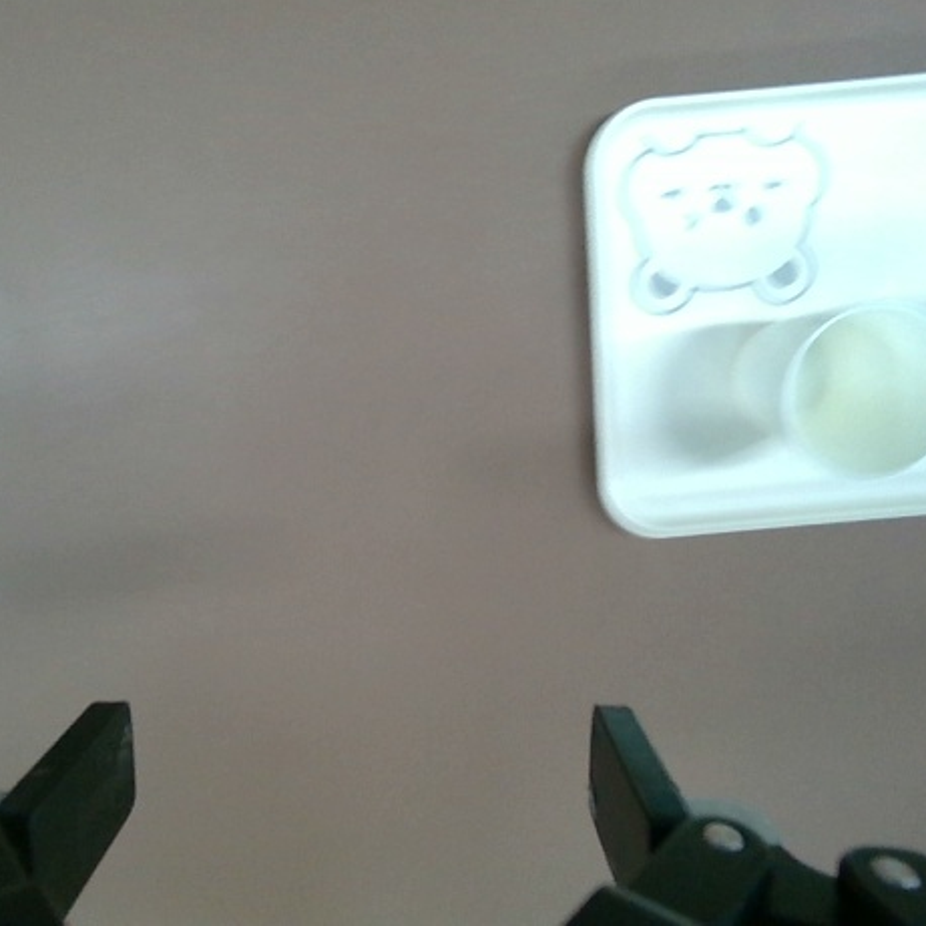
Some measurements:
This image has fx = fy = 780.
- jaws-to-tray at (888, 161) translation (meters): 0.25 to the right; 0.19 up; 0.24 forward
